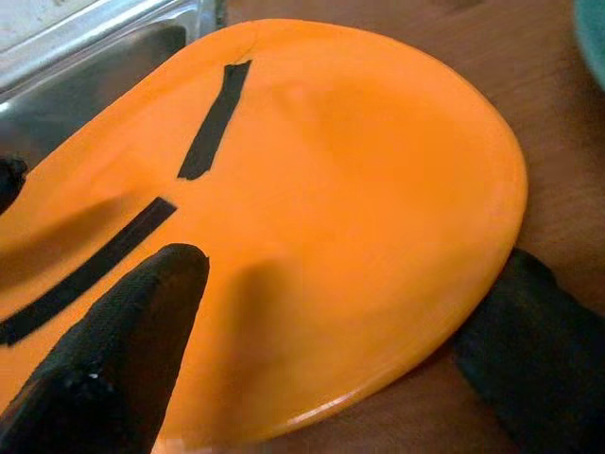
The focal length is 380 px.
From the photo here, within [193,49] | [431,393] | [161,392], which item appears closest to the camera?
[161,392]

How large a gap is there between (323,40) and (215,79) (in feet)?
0.206

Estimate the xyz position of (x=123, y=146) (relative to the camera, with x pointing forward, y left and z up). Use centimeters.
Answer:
(20.2, 9.5, 4.1)

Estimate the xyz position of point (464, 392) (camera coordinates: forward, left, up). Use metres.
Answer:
(0.090, -0.039, -0.040)

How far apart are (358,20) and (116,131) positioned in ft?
0.508

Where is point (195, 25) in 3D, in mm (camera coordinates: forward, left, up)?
(343, 97, 180)

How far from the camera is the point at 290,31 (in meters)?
0.190

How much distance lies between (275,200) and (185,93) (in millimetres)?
109

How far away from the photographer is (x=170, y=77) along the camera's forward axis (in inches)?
8.62

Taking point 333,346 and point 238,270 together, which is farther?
point 238,270

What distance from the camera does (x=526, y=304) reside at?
0.073 meters

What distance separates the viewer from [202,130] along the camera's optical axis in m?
0.182

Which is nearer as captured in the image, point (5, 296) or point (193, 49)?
point (5, 296)

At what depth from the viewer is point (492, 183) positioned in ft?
0.321

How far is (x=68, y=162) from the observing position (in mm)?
207

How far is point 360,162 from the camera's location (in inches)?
5.09

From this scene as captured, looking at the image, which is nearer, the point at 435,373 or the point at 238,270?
the point at 435,373

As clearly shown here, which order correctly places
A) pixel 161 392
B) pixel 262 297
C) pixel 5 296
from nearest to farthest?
1. pixel 161 392
2. pixel 262 297
3. pixel 5 296

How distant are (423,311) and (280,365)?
38 millimetres

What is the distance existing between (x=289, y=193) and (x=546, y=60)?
10.5cm

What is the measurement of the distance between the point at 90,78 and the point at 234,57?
31.8 centimetres

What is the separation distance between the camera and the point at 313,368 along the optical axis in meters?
0.092

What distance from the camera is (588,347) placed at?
6.3 centimetres
